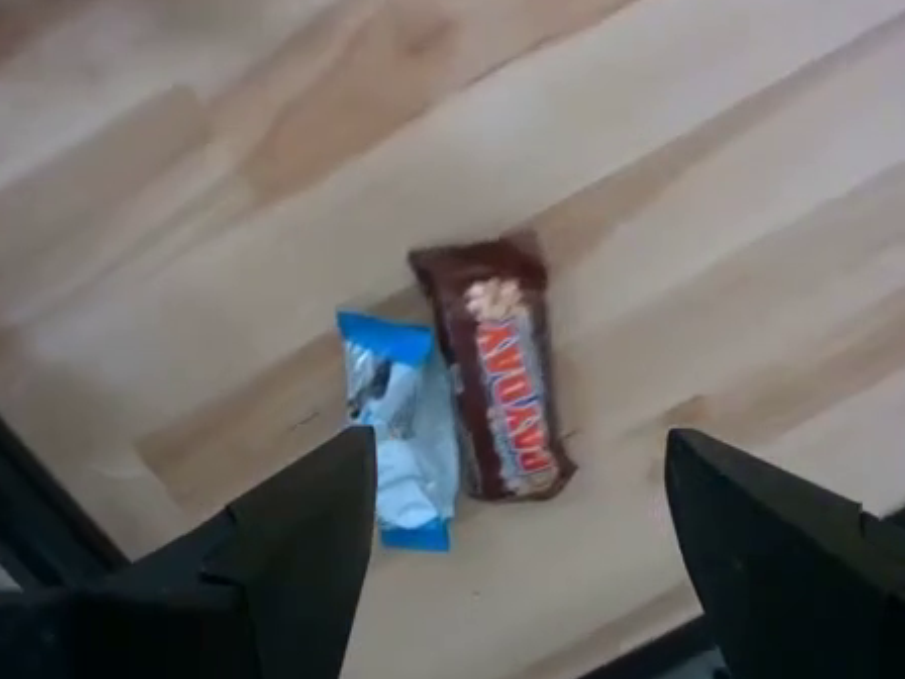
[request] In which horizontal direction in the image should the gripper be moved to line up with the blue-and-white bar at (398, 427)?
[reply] left
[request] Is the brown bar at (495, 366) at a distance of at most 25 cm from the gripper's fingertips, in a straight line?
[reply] yes
